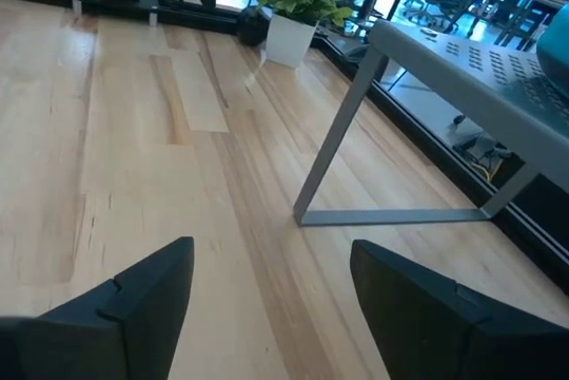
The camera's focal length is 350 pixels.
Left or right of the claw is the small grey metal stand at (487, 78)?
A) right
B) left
A
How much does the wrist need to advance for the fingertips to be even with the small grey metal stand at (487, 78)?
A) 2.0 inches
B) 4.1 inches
A
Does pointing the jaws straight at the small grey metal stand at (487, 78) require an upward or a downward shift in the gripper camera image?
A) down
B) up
B
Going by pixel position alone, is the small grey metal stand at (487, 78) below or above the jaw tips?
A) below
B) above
B
